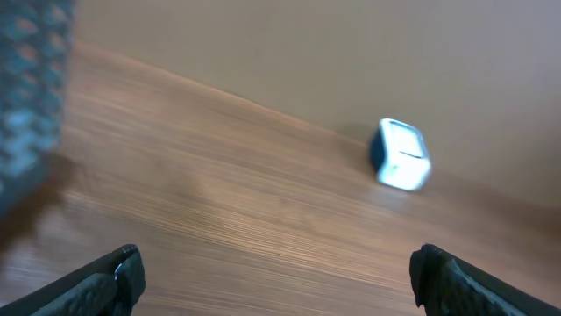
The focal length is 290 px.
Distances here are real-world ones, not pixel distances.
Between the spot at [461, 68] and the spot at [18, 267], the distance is 724 mm.
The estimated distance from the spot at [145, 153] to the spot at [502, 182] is 842 mm.
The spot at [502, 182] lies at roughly 736 mm from the camera.
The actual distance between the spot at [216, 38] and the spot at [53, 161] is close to 363 mm.
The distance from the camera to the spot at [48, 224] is 250 mm.
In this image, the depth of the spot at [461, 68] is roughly 575 mm.
